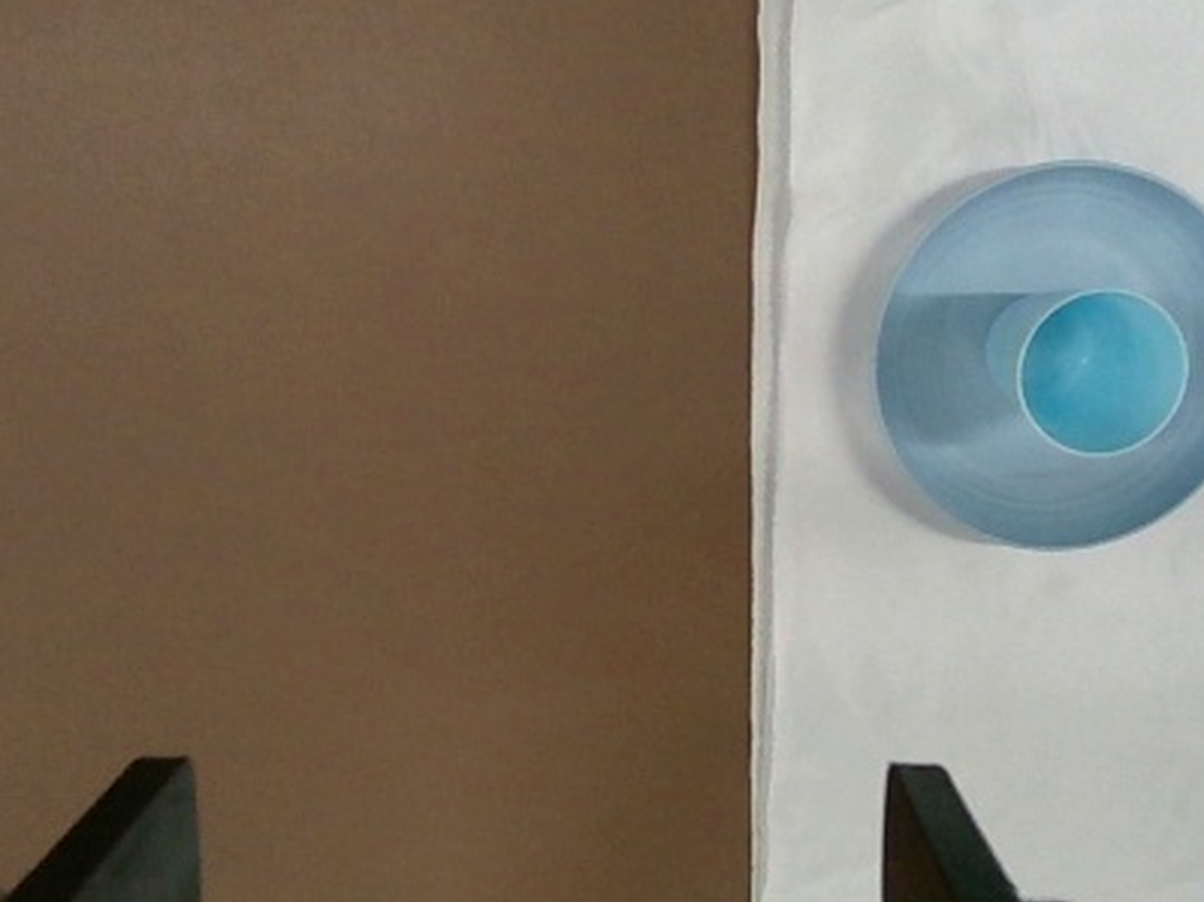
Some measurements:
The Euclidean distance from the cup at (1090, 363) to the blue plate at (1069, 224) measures 7.3 cm.
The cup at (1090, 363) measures 9.2 cm across.
